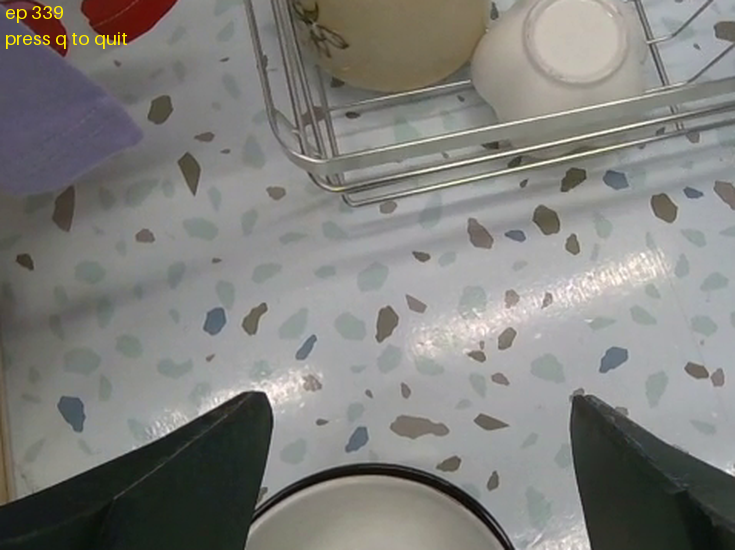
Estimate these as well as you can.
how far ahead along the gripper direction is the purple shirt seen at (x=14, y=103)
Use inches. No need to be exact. 4 in.
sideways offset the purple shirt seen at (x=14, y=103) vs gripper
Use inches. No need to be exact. Left: 5 in.
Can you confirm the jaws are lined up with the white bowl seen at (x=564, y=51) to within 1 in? No.
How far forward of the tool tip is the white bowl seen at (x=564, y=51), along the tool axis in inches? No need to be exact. 8 in.
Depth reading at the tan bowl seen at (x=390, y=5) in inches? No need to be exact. 12 in.
